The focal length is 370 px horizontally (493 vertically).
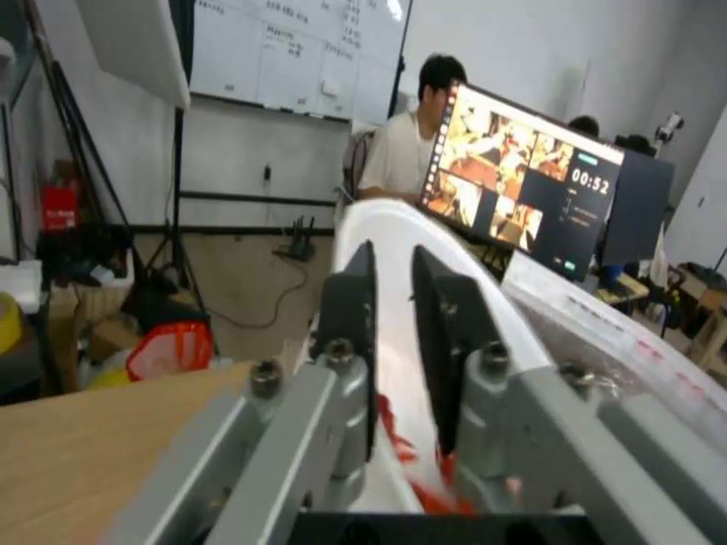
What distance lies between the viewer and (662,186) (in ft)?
5.339

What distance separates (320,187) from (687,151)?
203.20 inches

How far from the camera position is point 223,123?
2597 millimetres

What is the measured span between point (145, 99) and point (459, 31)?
242.5 centimetres

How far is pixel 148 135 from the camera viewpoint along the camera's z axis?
243.8 cm

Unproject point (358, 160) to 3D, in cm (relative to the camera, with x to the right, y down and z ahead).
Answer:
(-2.0, -46.9, 202.5)

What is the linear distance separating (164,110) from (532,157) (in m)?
2.288

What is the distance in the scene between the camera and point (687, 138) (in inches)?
196.34

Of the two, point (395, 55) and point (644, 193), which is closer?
point (644, 193)

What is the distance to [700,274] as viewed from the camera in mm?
3901

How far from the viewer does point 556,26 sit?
11.552 feet

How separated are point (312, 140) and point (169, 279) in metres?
1.394

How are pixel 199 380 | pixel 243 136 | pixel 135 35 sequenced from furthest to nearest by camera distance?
pixel 243 136
pixel 135 35
pixel 199 380

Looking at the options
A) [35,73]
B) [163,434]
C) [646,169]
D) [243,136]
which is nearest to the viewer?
[163,434]

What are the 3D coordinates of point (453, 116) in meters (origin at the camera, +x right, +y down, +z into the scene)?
(0.321, -0.415, 1.294)

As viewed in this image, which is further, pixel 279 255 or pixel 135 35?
pixel 279 255

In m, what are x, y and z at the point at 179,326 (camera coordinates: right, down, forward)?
(-0.740, 0.161, 1.478)

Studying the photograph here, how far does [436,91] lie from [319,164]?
1.496 meters

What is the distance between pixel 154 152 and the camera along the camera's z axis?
2494 mm

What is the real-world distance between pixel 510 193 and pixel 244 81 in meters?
1.838

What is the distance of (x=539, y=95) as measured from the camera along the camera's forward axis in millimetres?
3785

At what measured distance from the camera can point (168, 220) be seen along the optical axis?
8.686ft
